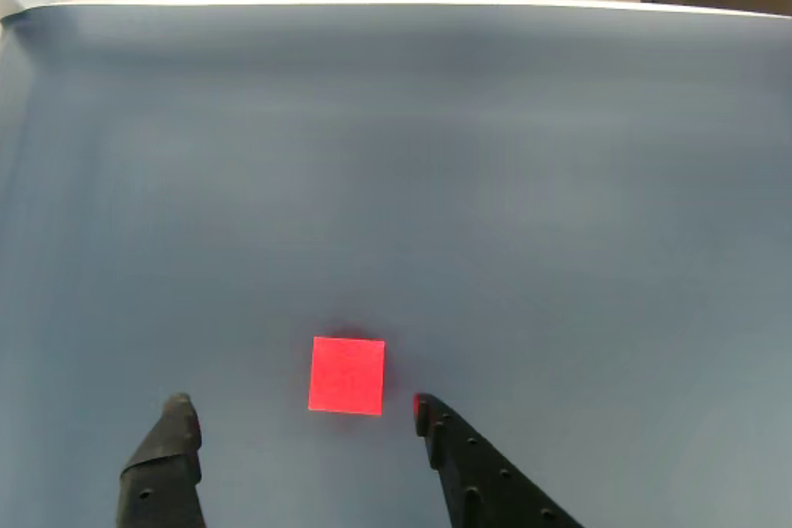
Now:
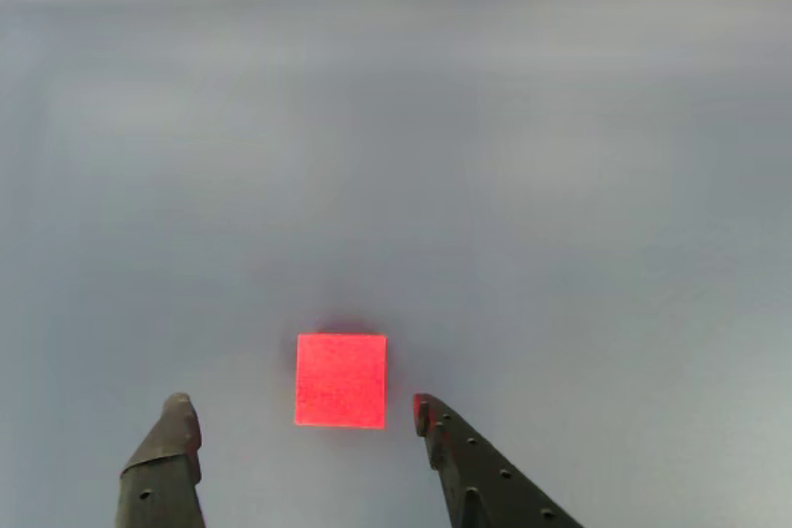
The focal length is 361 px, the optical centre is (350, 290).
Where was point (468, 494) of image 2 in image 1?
on the gripper
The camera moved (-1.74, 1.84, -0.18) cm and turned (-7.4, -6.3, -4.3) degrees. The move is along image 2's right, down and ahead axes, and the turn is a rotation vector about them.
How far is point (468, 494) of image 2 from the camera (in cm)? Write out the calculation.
Same point in image 1: it moves with the camera, so can't triangulate
Depth ≈ 8.0 cm
